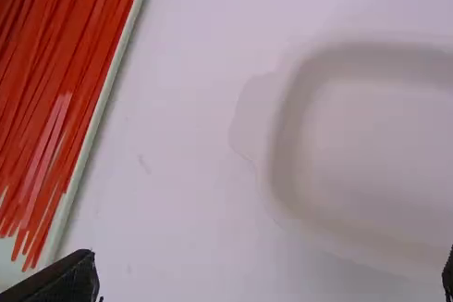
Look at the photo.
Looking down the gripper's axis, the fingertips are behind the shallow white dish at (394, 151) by 15.6cm.
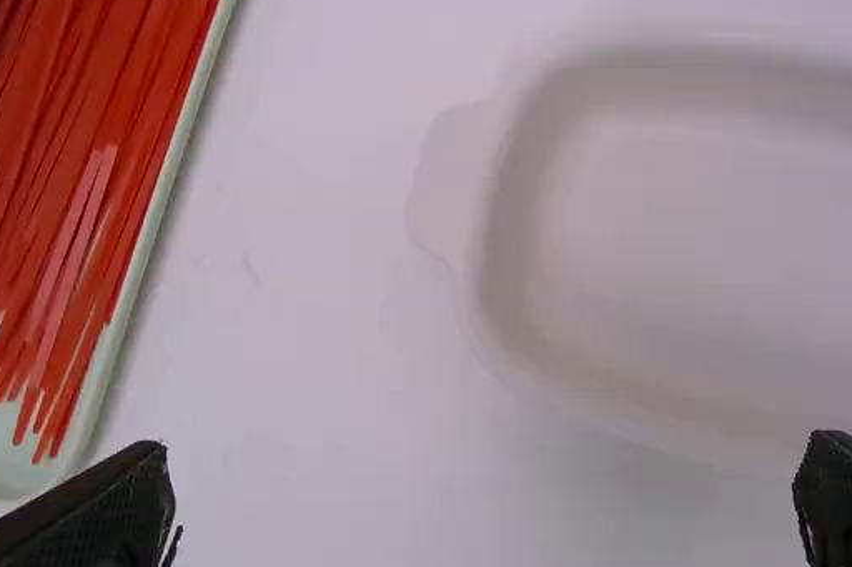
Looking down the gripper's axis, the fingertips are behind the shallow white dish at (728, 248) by 15.6cm.
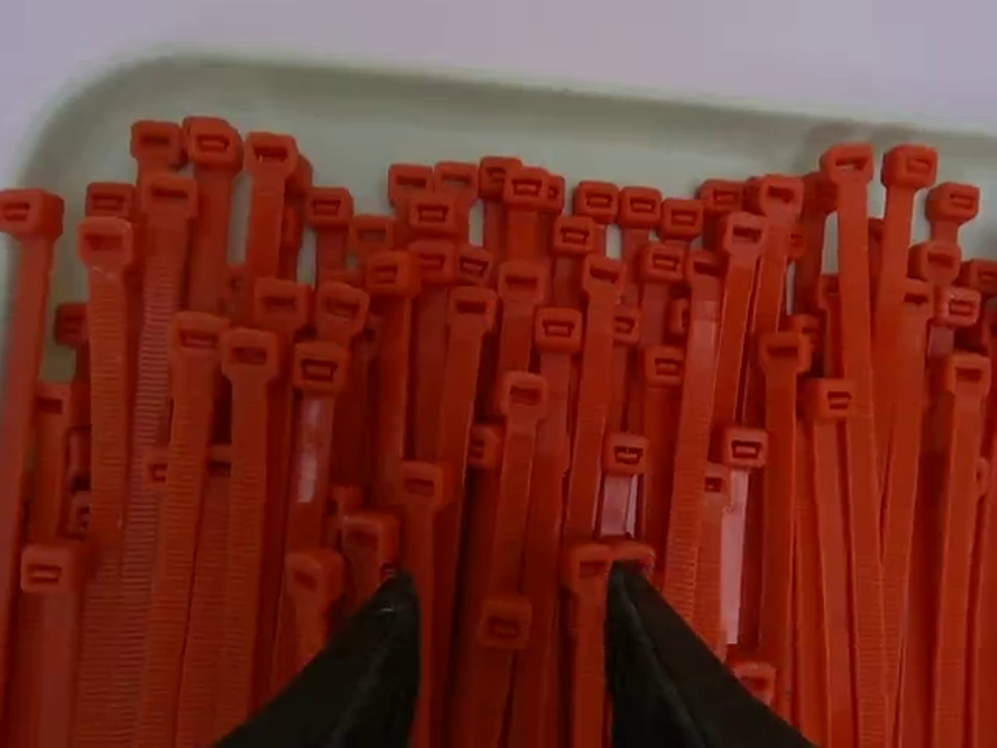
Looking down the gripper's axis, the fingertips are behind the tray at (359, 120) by 7.1cm.
